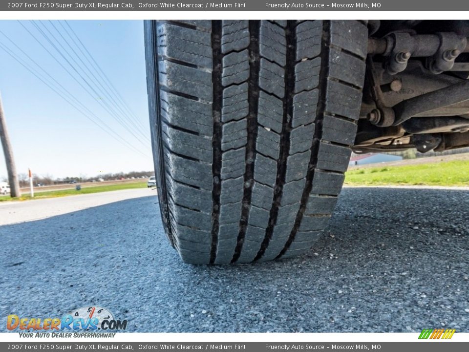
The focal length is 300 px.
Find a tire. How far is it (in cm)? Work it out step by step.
Location: (250, 132)
Endpoints: (221, 263), (278, 20)
Apparent span = √((278 − 221)² + (263 − 20)²) = 250 px
Physical span ≈ 31.1 cm
Distance from the camera = focal length × physical span ÷ apparent span = 300 × 31.1 ÷ 250 = 37.3 cm
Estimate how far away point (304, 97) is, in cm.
36.8
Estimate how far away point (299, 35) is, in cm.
35.3
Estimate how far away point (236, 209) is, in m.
0.409
